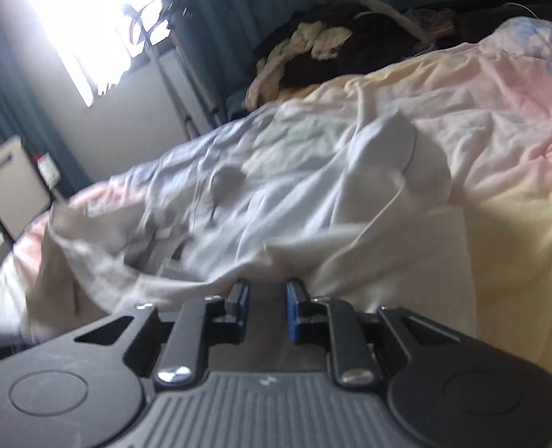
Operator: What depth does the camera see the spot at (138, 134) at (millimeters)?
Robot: That's 1561 mm.
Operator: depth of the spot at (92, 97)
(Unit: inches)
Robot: Estimated at 57.5 in.
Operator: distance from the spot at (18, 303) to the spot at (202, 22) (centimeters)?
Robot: Best guess: 134.8 cm.
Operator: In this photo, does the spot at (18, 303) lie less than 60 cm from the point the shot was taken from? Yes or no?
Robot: yes
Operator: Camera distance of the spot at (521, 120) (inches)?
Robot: Maybe 9.6 in.
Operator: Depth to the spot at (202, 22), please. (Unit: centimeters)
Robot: Estimated at 117.8 cm.
